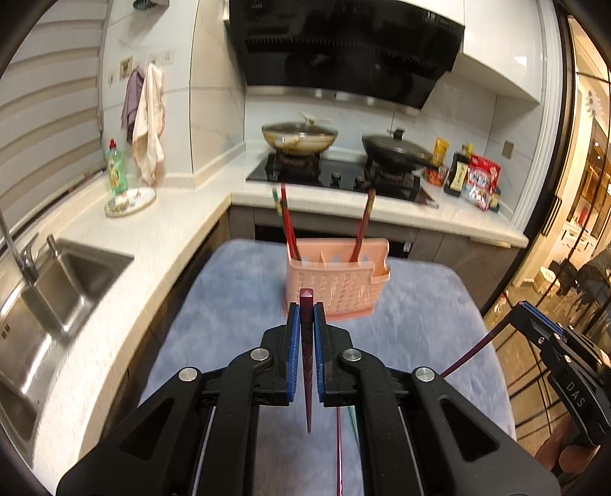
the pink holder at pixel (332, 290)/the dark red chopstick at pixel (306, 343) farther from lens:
the pink holder
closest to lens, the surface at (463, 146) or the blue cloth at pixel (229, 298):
the blue cloth at pixel (229, 298)
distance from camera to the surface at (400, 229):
80.3 cm
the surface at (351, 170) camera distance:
104.9 cm
